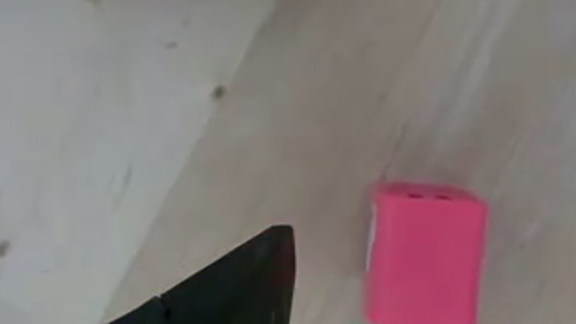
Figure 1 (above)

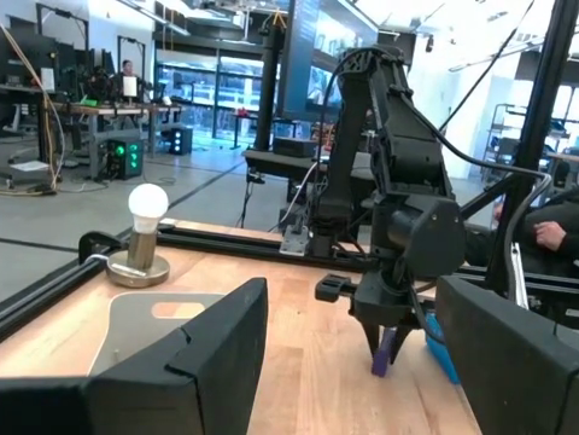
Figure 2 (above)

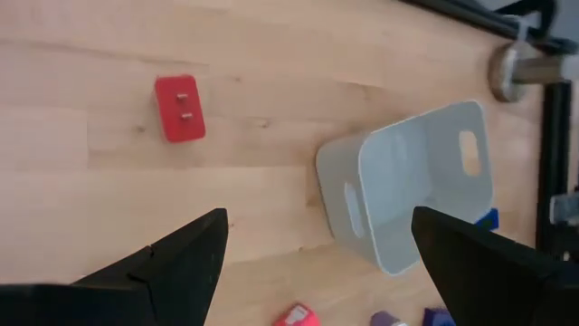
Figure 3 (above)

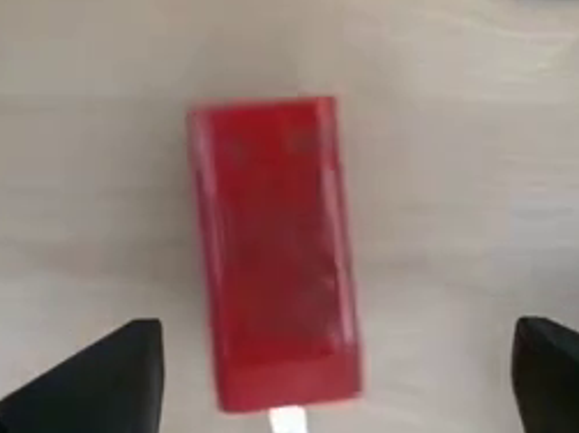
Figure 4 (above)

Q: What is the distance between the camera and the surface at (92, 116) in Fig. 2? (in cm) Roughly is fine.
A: 469 centimetres.
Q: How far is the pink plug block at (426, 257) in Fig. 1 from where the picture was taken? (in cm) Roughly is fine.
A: 16 centimetres.
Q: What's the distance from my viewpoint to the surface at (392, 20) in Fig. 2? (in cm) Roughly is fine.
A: 502 centimetres.
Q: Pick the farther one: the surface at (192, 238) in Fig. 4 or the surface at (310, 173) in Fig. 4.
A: The surface at (192, 238) in Fig. 4.
